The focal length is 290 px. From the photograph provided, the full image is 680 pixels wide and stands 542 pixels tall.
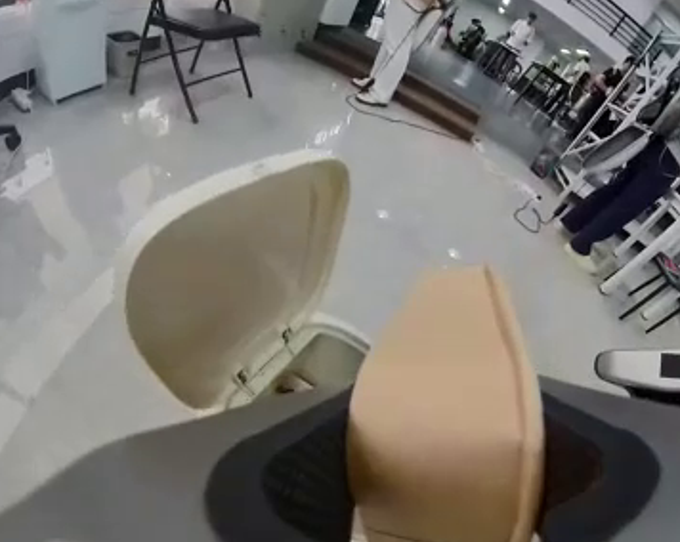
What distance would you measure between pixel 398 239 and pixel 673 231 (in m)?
1.572

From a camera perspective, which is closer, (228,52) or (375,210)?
(375,210)

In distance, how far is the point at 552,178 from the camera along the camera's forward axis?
2.309 meters

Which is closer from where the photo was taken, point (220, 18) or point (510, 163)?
point (220, 18)

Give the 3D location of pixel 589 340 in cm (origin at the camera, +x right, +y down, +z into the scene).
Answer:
(115.3, 37.3, 103.4)

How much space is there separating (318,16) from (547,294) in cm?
275.9

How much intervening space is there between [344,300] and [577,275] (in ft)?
4.831

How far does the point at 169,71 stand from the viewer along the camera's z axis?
1.348m

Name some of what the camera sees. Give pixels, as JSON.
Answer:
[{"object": "container", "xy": [449, 418]}, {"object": "raised lid", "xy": [235, 275]}]

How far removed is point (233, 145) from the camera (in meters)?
1.133

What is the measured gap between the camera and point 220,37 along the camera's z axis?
93.5 centimetres

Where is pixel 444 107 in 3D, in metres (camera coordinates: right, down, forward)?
(0.839, -1.411, 2.117)

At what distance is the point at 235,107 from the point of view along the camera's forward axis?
131.4cm

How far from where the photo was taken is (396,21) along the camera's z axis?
58.81 inches

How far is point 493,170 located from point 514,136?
3.049ft

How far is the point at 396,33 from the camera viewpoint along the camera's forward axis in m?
1.542

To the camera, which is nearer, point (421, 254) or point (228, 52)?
point (421, 254)

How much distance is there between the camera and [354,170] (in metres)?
1.272
